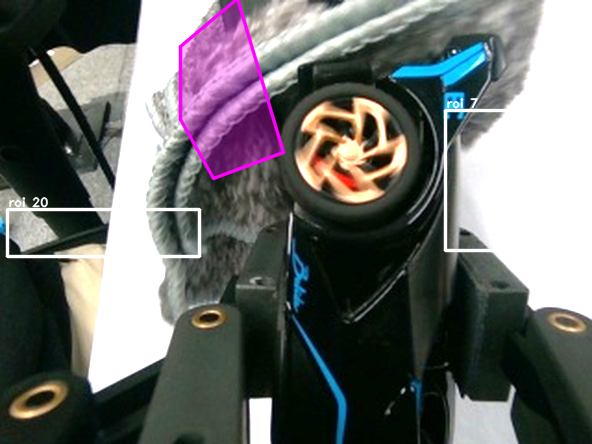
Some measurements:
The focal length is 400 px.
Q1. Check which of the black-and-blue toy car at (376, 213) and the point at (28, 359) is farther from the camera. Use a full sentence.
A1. Of the black-and-blue toy car at (376, 213) and the point at (28, 359), the one sitting further away is the point at (28, 359).

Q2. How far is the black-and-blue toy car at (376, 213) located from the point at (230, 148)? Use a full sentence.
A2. The straight-line distance between the black-and-blue toy car at (376, 213) and the point at (230, 148) is 61 millimetres.

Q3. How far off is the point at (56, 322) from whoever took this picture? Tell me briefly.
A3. The camera depth at the point at (56, 322) is 281 millimetres.

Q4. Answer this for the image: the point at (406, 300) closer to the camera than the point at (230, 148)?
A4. Yes

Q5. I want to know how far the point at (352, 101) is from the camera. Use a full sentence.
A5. The point at (352, 101) has a depth from the camera of 68 millimetres.

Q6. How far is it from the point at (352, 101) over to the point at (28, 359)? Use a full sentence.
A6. The estimated distance from the point at (28, 359) to the point at (352, 101) is 253 millimetres.

